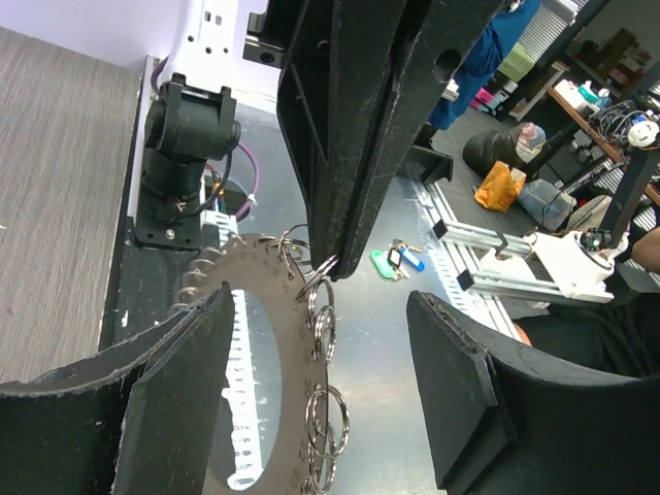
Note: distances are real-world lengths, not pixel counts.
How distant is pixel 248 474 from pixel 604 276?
76.0 centimetres

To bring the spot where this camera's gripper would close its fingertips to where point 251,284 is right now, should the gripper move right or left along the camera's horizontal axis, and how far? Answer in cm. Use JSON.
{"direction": "left", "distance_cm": 3.2}

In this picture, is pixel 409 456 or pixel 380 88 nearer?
pixel 380 88

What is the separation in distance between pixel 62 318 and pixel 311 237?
0.308 meters

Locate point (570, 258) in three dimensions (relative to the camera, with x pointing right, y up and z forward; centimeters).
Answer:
(47.0, -1.7, 78.6)

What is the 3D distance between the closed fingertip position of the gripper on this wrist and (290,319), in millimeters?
16

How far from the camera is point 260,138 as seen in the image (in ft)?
2.186

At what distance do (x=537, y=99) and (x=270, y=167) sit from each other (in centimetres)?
438.4

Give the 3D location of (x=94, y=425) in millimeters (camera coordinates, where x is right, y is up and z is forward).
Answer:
(-34, -25, 58)

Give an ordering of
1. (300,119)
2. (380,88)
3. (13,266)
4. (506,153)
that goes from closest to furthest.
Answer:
(380,88)
(300,119)
(13,266)
(506,153)

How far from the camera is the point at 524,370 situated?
7.2 centimetres

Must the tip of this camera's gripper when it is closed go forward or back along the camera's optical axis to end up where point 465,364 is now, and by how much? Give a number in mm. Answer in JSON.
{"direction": "back", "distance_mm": 59}

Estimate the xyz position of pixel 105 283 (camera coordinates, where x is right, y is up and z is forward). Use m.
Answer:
(-0.218, -0.032, 0.390)

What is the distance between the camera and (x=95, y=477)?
0.063 meters

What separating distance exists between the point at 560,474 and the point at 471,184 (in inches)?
127.53

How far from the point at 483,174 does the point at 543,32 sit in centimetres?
210.5

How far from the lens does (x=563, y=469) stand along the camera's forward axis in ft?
0.196

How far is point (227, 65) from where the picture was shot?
15.80 inches

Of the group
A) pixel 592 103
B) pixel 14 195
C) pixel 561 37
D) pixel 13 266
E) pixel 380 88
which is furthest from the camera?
pixel 561 37

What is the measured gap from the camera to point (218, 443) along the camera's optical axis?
34.3 centimetres

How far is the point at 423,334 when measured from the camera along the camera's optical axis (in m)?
0.127

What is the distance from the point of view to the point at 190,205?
490 mm

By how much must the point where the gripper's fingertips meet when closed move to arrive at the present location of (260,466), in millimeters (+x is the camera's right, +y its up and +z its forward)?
(-58, -170, 199)

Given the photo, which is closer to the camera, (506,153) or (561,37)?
(506,153)

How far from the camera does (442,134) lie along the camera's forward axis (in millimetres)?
3467

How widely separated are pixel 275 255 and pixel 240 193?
41.9 cm

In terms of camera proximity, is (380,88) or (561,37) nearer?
(380,88)
